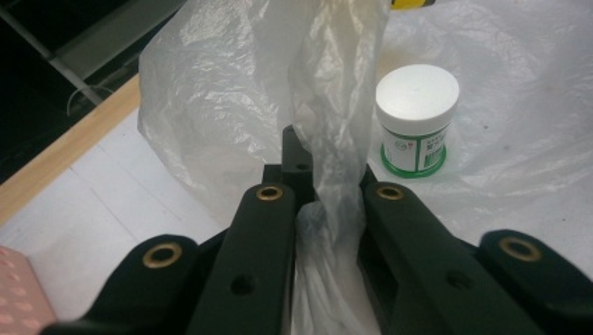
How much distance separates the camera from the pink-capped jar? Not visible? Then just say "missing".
missing
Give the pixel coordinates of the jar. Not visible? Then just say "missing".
(417, 119)
